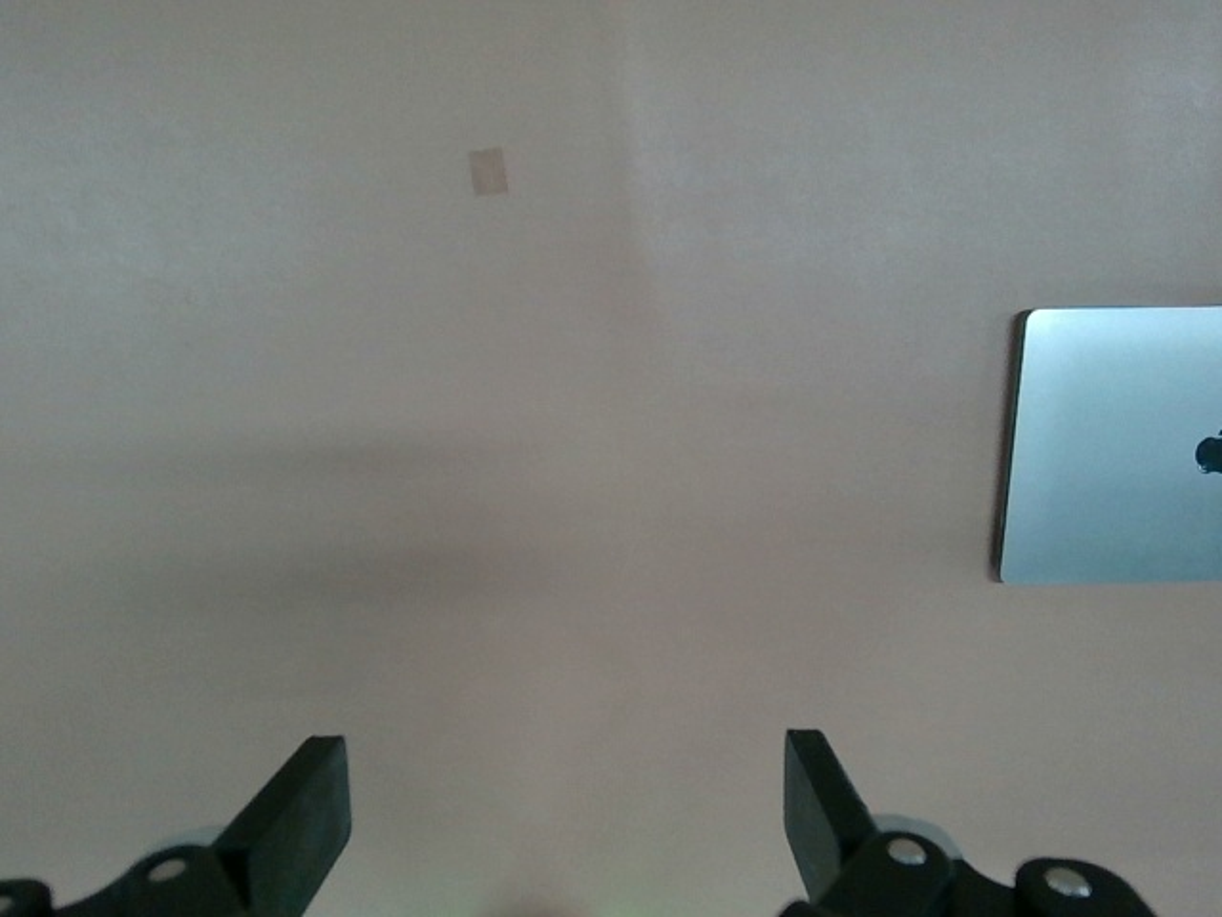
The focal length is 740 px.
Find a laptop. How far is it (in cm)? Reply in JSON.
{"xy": [1114, 482], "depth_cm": 55.4}
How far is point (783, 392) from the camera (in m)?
0.54
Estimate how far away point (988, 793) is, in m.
0.62
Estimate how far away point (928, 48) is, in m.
0.49
